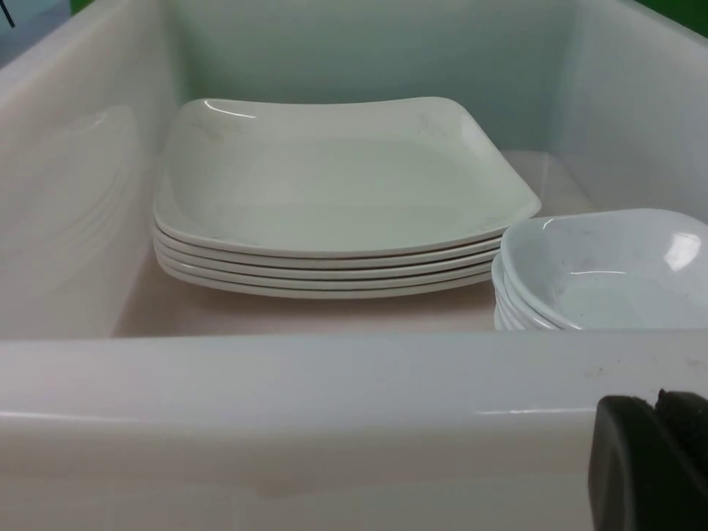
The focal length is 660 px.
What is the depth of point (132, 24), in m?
0.41
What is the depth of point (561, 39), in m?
0.54
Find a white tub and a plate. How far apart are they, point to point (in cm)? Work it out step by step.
White tub: pixel (291, 430), depth ≈ 10.6 cm
Plate: pixel (350, 179), depth ≈ 46.3 cm
Offset in the image plane ≈ 9.2 cm
Depth offset = 46.3 - 10.6 = 35.7 cm
Total distance = √(offset in the image plane² + depth offset²) = √(9.2² + 35.7²) = 36.9 cm
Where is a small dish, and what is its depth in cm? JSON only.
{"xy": [625, 268], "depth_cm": 34.3}
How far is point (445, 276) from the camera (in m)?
0.35
